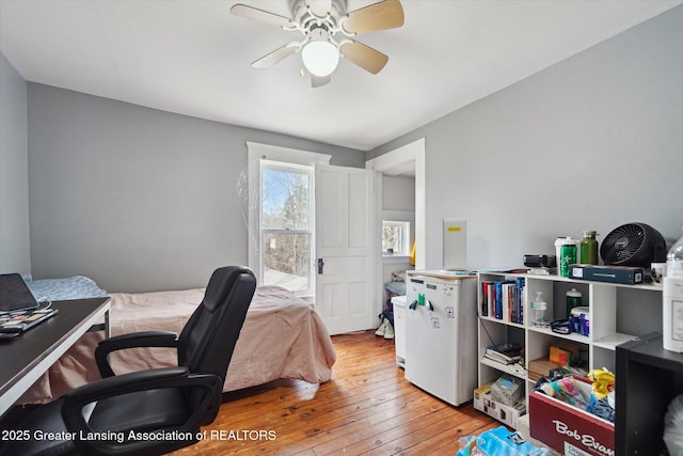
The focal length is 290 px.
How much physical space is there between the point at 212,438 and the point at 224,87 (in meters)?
2.59

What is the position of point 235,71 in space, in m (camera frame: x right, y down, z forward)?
(-0.82, -1.21, 2.25)

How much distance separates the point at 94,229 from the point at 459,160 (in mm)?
3484

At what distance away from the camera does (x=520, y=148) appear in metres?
2.29

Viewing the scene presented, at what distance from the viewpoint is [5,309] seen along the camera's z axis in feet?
4.20

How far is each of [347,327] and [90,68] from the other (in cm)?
352

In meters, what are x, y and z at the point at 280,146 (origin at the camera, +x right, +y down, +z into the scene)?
(-0.75, -0.99, 3.56)

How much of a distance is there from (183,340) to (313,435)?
1012 millimetres

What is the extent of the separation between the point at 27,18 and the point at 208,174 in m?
1.66

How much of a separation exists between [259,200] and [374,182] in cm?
153

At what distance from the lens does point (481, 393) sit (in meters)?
2.03

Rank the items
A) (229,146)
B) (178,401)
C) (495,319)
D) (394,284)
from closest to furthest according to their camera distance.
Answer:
(178,401) < (495,319) < (229,146) < (394,284)

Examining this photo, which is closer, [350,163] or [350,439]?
[350,439]

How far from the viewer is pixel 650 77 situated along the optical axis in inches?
64.9

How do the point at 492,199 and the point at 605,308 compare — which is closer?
the point at 605,308

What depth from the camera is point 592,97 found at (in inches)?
74.2

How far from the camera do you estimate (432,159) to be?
310 centimetres

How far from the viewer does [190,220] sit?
10.2 ft

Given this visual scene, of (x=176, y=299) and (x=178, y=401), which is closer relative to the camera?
(x=178, y=401)

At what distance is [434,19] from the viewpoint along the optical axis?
1.69 m

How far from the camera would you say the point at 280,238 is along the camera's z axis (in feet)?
11.8

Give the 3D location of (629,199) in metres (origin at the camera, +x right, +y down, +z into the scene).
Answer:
(1.70, -0.17, 1.72)

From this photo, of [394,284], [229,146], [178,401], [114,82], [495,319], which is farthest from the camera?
[394,284]
